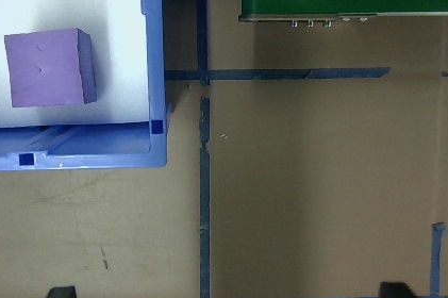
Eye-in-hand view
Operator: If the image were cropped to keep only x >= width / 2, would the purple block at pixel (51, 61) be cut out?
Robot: yes
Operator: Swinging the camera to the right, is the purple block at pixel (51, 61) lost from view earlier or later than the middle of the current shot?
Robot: earlier
